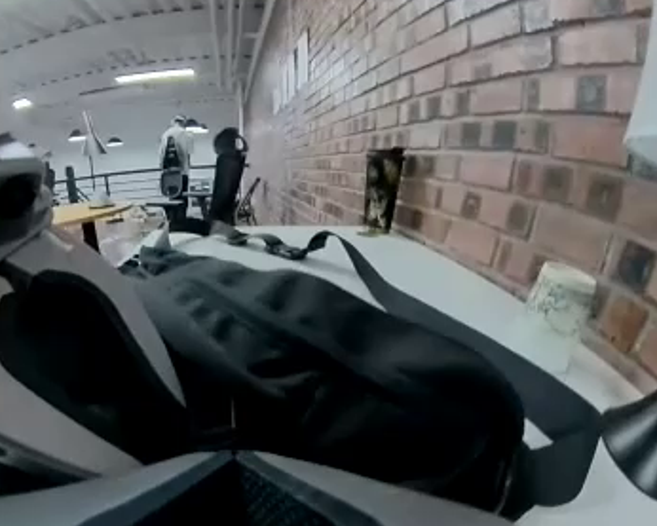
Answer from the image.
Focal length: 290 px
At which pixel can you see any bag, and how far away, in centimeters?
(344, 348), 12.7 cm
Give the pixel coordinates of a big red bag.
I can't see the big red bag here.
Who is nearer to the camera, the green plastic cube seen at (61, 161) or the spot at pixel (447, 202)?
The camera can't see the green plastic cube from here.
